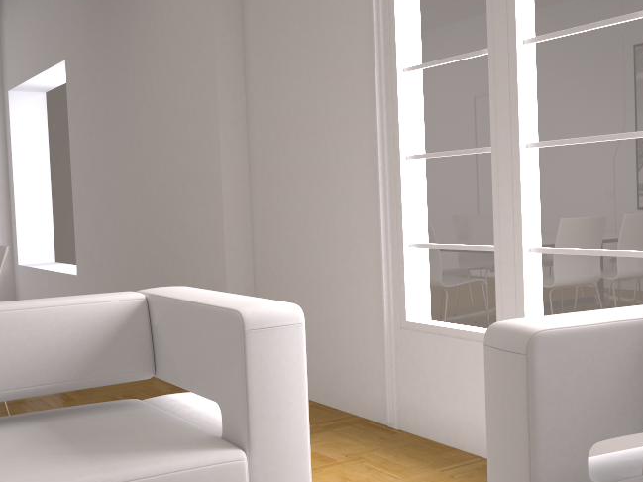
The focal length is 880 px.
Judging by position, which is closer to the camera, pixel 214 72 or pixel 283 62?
pixel 283 62

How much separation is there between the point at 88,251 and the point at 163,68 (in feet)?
7.72

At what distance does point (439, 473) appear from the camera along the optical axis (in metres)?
3.51

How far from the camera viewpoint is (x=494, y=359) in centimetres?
185

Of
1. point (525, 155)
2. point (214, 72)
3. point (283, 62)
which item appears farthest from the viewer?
point (214, 72)

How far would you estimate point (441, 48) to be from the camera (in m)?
3.84

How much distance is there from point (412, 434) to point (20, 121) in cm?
746

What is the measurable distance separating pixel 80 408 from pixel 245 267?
277 cm

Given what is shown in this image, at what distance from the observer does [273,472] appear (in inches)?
87.6

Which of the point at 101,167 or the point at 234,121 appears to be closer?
the point at 234,121

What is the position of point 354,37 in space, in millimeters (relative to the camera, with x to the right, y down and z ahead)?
(163, -1007, 4343)

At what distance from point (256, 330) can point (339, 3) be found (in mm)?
2671

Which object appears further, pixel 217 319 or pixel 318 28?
pixel 318 28

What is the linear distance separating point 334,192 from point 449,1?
1232mm

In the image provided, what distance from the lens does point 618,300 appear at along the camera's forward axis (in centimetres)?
307

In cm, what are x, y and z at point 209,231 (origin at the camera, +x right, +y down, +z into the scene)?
(-69, -6, 555)

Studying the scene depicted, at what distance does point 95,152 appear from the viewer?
7454 mm

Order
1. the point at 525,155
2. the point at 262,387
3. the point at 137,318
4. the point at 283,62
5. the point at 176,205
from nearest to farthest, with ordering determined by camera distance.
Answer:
the point at 262,387 < the point at 137,318 < the point at 525,155 < the point at 283,62 < the point at 176,205

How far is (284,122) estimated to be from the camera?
5006 mm

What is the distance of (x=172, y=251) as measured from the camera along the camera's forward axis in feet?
20.0

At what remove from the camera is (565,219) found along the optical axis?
3266 millimetres

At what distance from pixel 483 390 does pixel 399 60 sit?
1.55 meters

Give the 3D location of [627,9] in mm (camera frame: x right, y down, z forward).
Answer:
(1054, -798, 2958)
